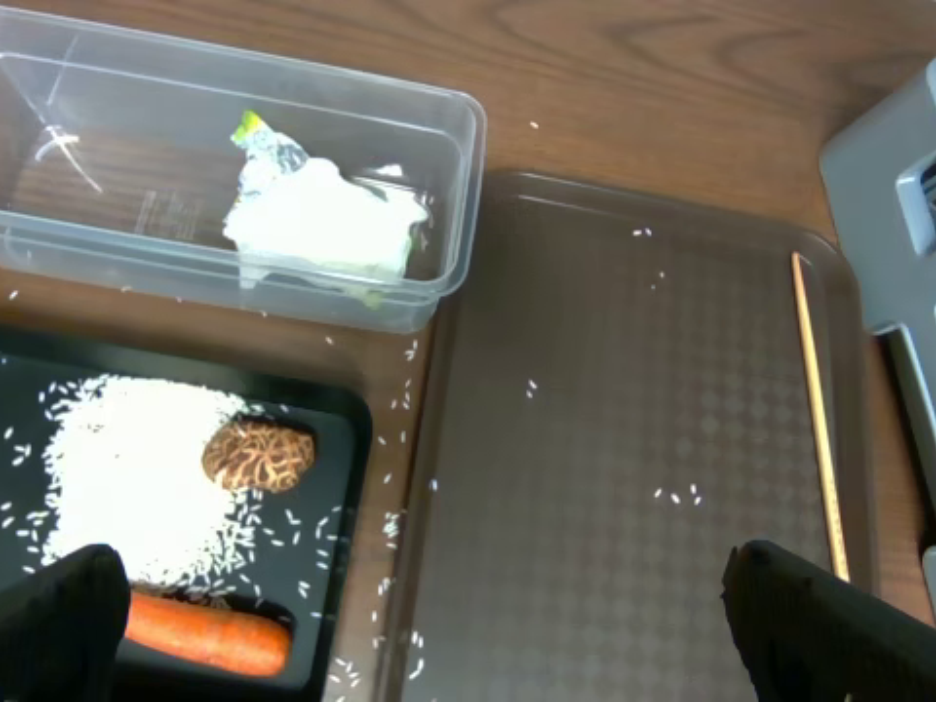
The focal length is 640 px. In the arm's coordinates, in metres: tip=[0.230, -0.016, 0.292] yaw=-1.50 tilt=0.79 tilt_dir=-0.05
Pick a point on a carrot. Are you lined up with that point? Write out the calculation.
Carrot: pixel (236, 642)
Spot straight below the gripper: (366, 570)
Error right in the picture ≈ -0.068 m
Error up in the picture ≈ -0.036 m
Picture right, in the arm's axes = (cos(yaw), sin(yaw)) = (cos(-1.50), sin(-1.50)) = (0.071, -0.997)
Picture up, in the arm's axes = (-sin(yaw), cos(yaw)) = (0.997, 0.071)
Move = error right · picture right + error up · picture up = -0.068 · (0.071, -0.997) + (-0.036) · (0.997, 0.071) = (-0.041, 0.065) m
Target = tip + move = (0.230, -0.016) + (-0.041, 0.065) = (0.189, 0.049) m
Distance to move = √((-0.041)² + 0.065²) = 0.077 m
Lined up (within 0.02 m)? 0.077 ≥ 0.02, so no
